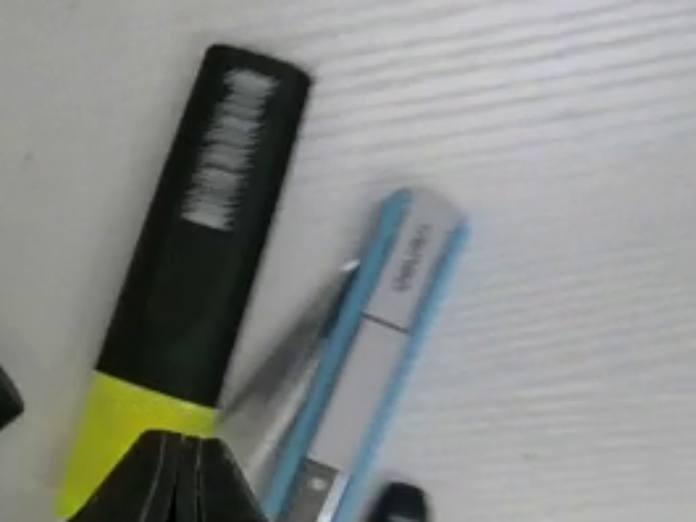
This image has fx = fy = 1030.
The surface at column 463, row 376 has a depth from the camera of 9 inches.
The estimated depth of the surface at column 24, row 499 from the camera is 9 inches.
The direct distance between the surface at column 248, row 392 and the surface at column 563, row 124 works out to 3 inches.
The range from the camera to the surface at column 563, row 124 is 9 inches.
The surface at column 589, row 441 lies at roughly 9 inches from the camera.
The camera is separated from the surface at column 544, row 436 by 9 inches.
